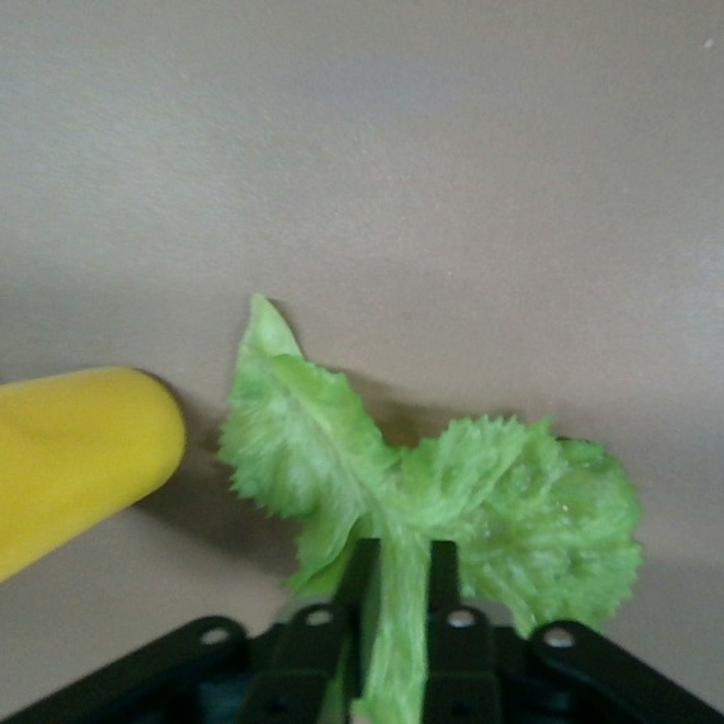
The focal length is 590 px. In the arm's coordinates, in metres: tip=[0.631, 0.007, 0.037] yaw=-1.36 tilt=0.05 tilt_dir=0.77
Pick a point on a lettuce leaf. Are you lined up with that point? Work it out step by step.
Lettuce leaf: at (539, 509)
Spot straight below the gripper: (412, 558)
Offset right in the picture ≈ 0.040 m
Offset up in the picture ≈ 0.012 m
Picture right, in the arm's axes = (cos(yaw), sin(yaw)) = (cos(-1.36), sin(-1.36)) = (0.209, -0.978)
Picture up, in the arm's axes = (-sin(yaw), cos(yaw)) = (0.978, 0.209)
Move = offset right × picture right + offset up × picture up = 0.040 × (0.209, -0.978) + 0.012 × (0.978, 0.209) = (0.020, -0.037) m
Target = tip + move = (0.631, 0.007) + (0.020, -0.037) = (0.651, -0.030) m
Distance to move = √(0.020² + (-0.037)²) = 0.042 m
Lined up (within 0.02 m)? 0.042 ≥ 0.02, so no
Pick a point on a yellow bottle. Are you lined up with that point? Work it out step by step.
Yellow bottle: at (62, 451)
Spot straight below the gripper: (412, 558)
Offset right in the picture ≈ -0.086 m
Offset up in the picture ≈ 0.040 m
Picture right, in the arm's axes = (cos(yaw), sin(yaw)) = (cos(-1.36), sin(-1.36)) = (0.209, -0.978)
Picture up, in the arm's axes = (-sin(yaw), cos(yaw)) = (0.978, 0.209)
Move = offset right × picture right + offset up × picture up = -0.086 × (0.209, -0.978) + 0.040 × (0.978, 0.209) = (0.021, 0.092) m
Target = tip + move = (0.631, 0.007) + (0.021, 0.092) = (0.652, 0.099) m
Distance to move = √(0.021² + 0.092²) = 0.094 m
Lined up (within 0.02 m)? 0.094 ≥ 0.02, so no
